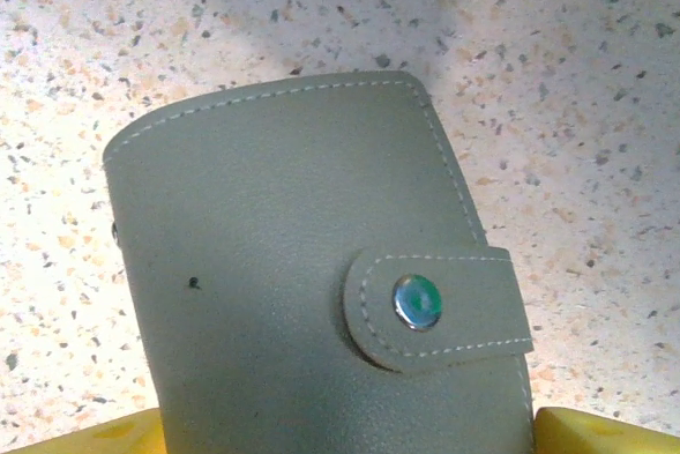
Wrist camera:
The left/right gap between the gripper fingers and the metal stud seen at <417, 303> measures 1.0 cm to the right.
